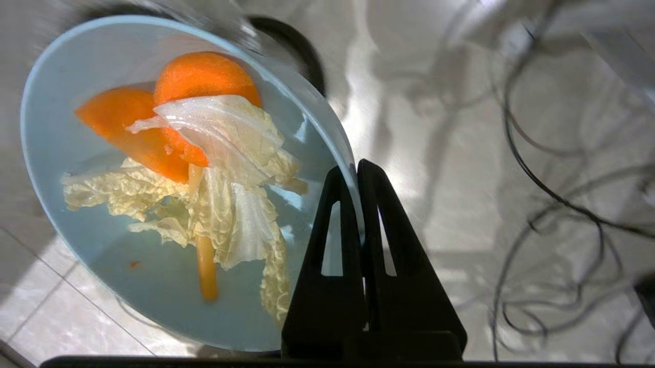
[request] how far apart the spot at pixel (459, 196) and the spot at pixel (357, 142)
Report lengths in centimetres. Format: JSON
[reply] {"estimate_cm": 19.9}
[request] Could you estimate how far the spot at pixel (537, 181) is from the camera? Report lengths in centimetres. Format: JSON
[reply] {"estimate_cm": 53.7}
[request] Less than 28 centimeters between the lens and the spot at pixel (621, 144)? Format: JSON
[reply] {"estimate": false}
[request] Tell me if the spot at pixel (570, 92) is beyond 20 centimeters from the camera. Format: JSON
[reply] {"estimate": true}
[request] distance camera the spot at pixel (459, 196)
Report lengths in centimetres. Format: JSON
[reply] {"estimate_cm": 56.9}
[request] Depth reading at the spot at pixel (487, 60)? Report lengths in centimetres. Format: JSON
[reply] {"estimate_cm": 48.8}
[request] How far off is the spot at pixel (357, 142) from whoever took this picture? Report lengths in centimetres. Format: JSON
[reply] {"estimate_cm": 56.4}
